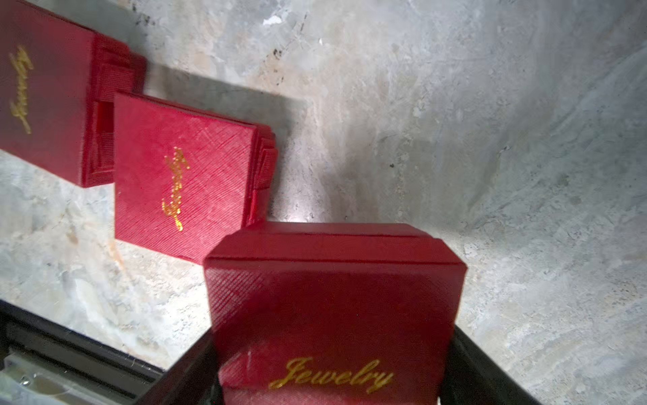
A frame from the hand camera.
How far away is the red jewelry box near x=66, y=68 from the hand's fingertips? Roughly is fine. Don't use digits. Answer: Nineteen centimetres
